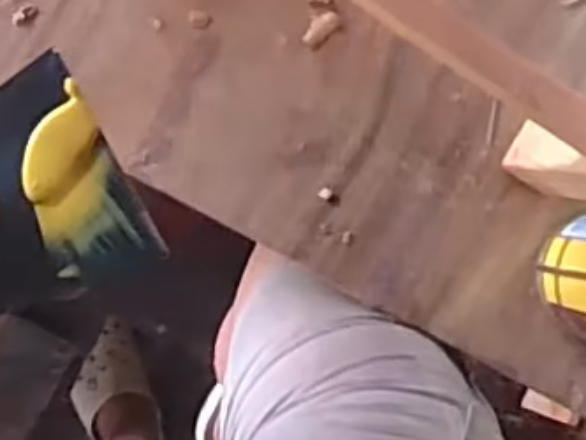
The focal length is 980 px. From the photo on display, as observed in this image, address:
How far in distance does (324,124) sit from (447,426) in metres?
0.237

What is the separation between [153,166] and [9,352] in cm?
57.9

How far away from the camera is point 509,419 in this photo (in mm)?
1610

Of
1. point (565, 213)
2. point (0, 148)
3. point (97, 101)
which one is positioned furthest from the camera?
point (565, 213)

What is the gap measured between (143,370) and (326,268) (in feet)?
2.444

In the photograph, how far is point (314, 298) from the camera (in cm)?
81.4

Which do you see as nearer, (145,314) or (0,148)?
(0,148)

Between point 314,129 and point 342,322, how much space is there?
0.156 metres

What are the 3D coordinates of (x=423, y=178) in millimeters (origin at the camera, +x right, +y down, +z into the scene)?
(101, -33, 773)

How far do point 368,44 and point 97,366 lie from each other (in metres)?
0.788

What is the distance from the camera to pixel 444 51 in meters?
0.627

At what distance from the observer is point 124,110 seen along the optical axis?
72.1cm

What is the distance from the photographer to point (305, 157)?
2.465 ft

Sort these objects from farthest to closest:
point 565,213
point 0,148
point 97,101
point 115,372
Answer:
point 115,372 > point 565,213 > point 97,101 > point 0,148

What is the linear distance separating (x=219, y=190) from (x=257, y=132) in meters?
0.053

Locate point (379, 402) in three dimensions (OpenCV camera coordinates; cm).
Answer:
(6.1, 12.9, 71.6)

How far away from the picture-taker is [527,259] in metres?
0.790

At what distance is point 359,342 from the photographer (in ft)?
2.482

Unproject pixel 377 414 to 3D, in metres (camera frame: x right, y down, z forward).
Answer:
(0.059, 0.137, 0.711)

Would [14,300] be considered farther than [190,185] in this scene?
No

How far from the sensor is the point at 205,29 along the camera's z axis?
729 millimetres

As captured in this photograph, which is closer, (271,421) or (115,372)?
(271,421)

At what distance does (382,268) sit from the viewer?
2.531ft
